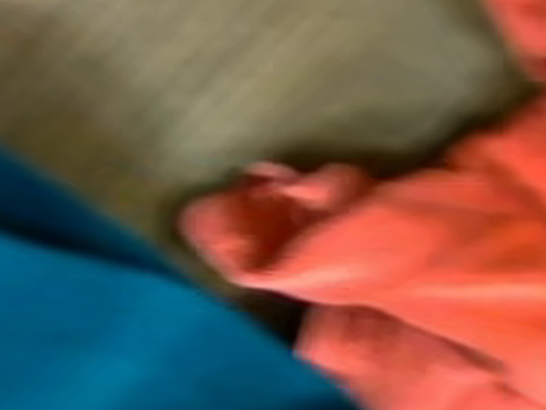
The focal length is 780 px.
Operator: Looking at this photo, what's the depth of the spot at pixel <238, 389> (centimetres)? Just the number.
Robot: 16.6
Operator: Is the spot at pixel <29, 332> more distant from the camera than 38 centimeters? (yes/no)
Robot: no
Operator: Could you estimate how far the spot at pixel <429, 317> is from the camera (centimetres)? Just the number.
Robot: 14.8
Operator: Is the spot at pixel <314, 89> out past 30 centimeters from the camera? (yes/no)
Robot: no
